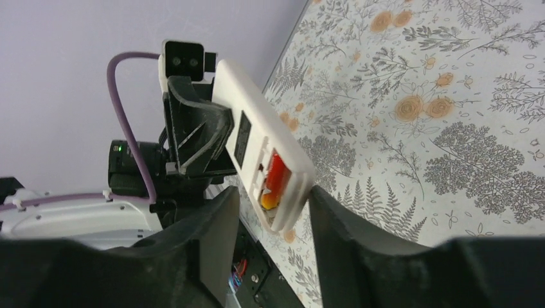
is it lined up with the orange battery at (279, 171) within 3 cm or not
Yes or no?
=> Yes
